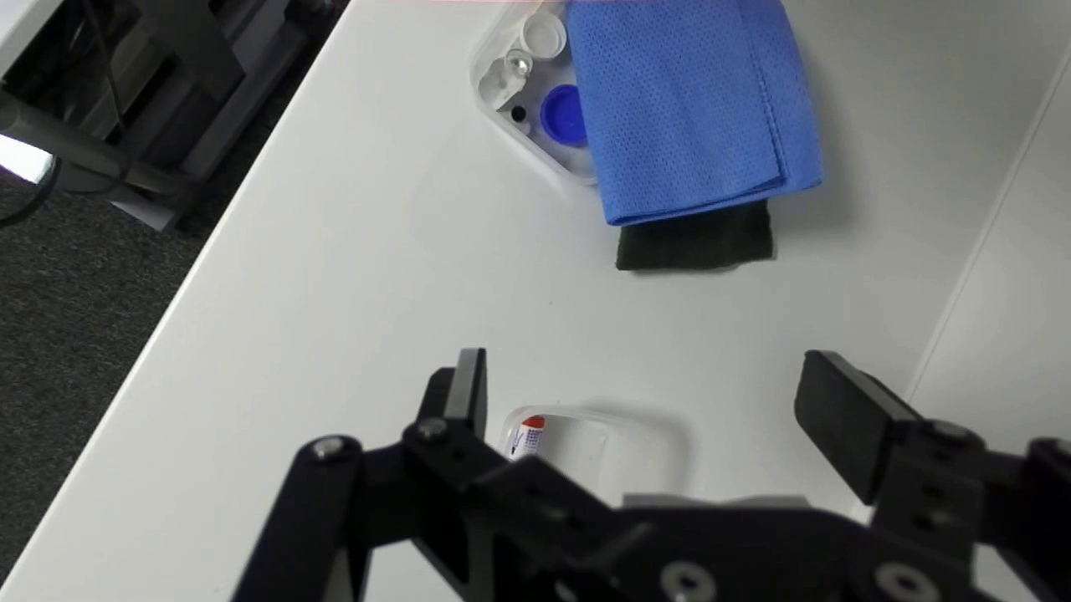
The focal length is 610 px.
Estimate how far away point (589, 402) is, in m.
0.441
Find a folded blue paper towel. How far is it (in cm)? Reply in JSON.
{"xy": [694, 109], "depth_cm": 36.7}
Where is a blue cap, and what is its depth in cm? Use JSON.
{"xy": [562, 116], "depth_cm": 41.3}
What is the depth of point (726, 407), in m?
0.478
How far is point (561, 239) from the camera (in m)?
0.426
